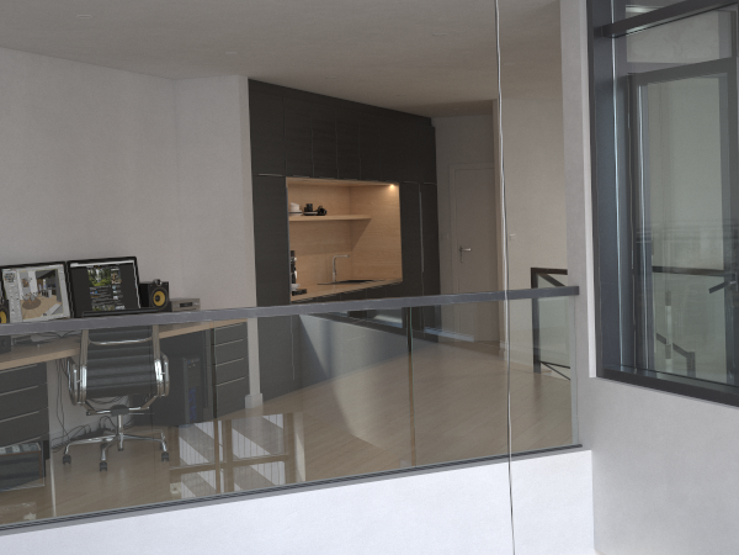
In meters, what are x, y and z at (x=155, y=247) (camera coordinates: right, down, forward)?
(-1.69, -0.24, 8.91)

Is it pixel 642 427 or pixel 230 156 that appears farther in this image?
pixel 230 156

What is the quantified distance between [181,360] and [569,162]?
7.76ft

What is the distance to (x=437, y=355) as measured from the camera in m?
5.69

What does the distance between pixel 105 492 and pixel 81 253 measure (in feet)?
10.8

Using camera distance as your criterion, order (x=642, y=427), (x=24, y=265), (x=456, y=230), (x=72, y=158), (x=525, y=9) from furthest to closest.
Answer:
1. (x=456, y=230)
2. (x=72, y=158)
3. (x=24, y=265)
4. (x=525, y=9)
5. (x=642, y=427)

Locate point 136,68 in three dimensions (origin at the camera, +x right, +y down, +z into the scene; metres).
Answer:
(-1.76, -1.58, 8.46)

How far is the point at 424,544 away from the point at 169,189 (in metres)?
4.49

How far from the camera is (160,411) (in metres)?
5.19

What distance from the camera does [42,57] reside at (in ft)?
25.3

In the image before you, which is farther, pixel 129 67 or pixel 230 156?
pixel 230 156

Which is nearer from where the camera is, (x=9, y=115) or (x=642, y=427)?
(x=642, y=427)

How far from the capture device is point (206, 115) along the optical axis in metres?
9.06

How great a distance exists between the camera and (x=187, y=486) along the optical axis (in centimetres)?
525

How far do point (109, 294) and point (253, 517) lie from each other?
330cm

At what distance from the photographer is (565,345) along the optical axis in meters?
5.98

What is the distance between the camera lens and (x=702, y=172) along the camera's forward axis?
5.18 meters

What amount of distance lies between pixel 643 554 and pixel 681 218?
5.68ft

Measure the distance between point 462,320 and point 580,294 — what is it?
0.72 meters

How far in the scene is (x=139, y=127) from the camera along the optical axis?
8727 millimetres

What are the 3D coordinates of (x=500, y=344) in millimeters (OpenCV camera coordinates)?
(704, 360, 5826)

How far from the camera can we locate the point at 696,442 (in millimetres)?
5071

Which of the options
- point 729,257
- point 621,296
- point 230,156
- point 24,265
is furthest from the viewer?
point 230,156
